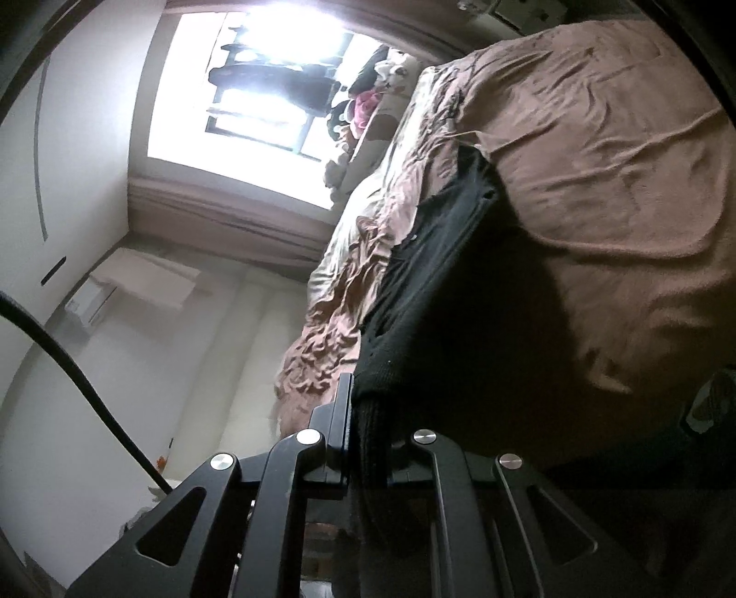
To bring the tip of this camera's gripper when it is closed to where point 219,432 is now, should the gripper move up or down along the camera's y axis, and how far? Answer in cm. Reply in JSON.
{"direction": "down", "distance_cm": 63.0}

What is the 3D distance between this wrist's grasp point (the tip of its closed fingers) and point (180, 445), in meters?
1.61

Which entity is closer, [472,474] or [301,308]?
[472,474]

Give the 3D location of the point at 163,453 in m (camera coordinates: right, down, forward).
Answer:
(-1.052, 0.742, 1.124)

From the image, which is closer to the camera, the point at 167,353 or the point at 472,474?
the point at 472,474

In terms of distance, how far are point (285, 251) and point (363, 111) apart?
1200 mm

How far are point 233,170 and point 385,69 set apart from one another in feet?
4.52

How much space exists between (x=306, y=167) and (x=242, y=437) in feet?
7.36

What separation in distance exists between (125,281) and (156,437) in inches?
42.71

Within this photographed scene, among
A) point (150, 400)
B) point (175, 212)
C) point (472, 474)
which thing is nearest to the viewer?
point (472, 474)

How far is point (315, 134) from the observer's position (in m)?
2.34

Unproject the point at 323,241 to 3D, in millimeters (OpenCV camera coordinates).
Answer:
(-329, -513, 2155)

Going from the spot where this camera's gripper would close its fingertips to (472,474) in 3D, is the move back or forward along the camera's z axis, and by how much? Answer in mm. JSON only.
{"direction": "back", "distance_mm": 60}

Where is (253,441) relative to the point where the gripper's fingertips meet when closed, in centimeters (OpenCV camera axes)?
(-61.4, 67.0, 126.4)

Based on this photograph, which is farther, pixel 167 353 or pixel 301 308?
pixel 301 308

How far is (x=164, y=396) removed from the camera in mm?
1329

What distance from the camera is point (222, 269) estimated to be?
83.84 inches

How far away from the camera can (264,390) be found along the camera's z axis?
5.434ft

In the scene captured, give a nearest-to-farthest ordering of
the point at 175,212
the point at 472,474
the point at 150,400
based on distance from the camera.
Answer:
1. the point at 472,474
2. the point at 150,400
3. the point at 175,212

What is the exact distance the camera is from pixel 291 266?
2.29 metres

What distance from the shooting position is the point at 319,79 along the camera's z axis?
1.74 m

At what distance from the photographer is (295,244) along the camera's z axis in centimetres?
216.4

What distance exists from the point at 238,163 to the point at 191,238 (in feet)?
2.42

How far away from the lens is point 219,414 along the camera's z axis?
1431 mm

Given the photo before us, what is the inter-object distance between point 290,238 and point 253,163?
81.2 cm

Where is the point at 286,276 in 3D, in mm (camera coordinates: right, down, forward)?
(-663, -277, 2369)

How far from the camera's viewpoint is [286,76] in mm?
1707
